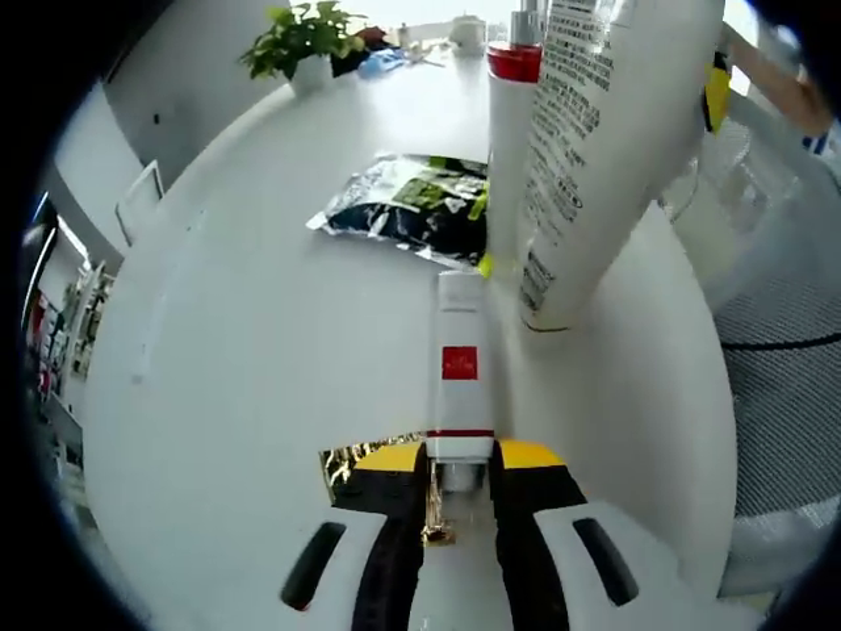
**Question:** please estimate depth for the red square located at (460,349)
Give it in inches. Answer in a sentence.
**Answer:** Along the camera's viewing axis, the red square located at (460,349) is 4.9 in out.

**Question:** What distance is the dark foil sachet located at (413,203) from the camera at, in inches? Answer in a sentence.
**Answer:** Measured from the camera, the dark foil sachet located at (413,203) is 7.9 in away.

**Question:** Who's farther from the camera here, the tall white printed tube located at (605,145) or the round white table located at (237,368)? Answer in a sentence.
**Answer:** Ranking the tall white printed tube located at (605,145) and the round white table located at (237,368) by depth, the farther comes out as the round white table.

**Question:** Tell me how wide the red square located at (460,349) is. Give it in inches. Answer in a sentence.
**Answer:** The width across the red square located at (460,349) works out to 0.6 in.

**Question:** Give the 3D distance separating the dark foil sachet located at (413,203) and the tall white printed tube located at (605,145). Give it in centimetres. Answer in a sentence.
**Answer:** The tall white printed tube located at (605,145) lies at a distance from the dark foil sachet located at (413,203) of about 18.1 cm.

